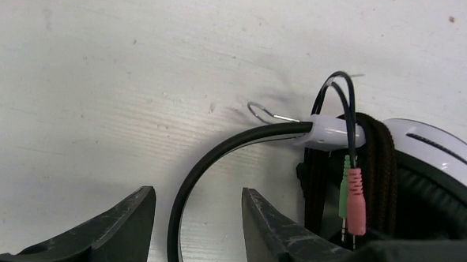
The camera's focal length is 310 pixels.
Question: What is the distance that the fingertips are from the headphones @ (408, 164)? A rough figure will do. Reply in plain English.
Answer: About 12 cm straight-line.

